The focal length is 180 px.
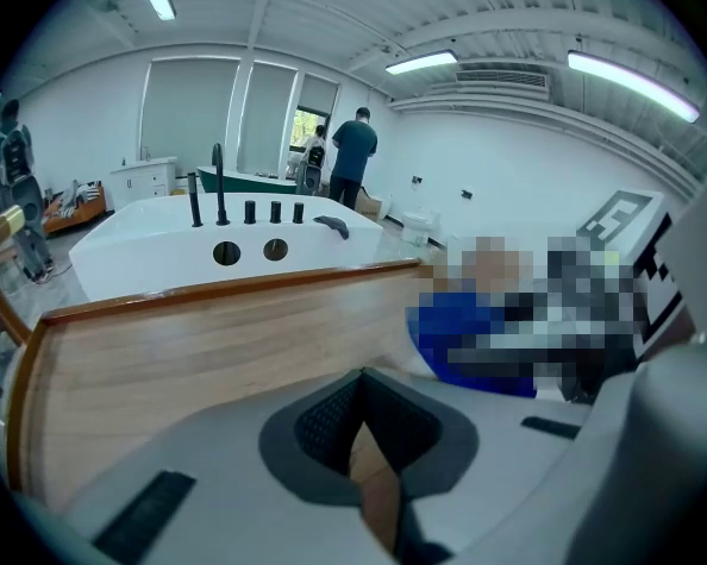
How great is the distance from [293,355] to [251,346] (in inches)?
1.59

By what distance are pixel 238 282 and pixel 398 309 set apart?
0.208 metres

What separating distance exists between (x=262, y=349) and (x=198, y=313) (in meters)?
0.086

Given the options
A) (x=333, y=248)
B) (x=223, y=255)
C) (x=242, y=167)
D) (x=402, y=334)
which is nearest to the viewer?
(x=402, y=334)

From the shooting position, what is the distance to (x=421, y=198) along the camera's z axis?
3228 mm

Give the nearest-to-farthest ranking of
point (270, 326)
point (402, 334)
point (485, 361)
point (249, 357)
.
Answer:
point (485, 361), point (249, 357), point (270, 326), point (402, 334)

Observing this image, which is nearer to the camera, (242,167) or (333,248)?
(333,248)

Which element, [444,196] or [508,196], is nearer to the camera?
[508,196]

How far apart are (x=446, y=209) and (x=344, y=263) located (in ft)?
9.224

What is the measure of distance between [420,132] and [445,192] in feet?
4.760

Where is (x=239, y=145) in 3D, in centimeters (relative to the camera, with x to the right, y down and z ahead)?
(-201.5, -239.1, 242.9)

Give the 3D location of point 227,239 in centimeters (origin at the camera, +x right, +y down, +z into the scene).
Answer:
(-48.1, -16.3, 60.8)

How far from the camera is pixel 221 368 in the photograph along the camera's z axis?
0.128m

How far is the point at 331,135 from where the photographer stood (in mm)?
2996

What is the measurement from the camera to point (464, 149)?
233.8 centimetres

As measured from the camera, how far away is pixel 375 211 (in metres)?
3.169

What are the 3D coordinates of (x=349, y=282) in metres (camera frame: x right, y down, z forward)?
(-0.006, 0.000, 0.267)

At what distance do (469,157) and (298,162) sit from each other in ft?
10.509

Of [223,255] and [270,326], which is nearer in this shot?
[270,326]

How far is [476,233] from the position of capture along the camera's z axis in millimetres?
2520

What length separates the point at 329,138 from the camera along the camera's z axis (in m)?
2.967

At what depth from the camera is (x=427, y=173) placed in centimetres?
300.8

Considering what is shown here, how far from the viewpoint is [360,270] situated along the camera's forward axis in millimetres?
284
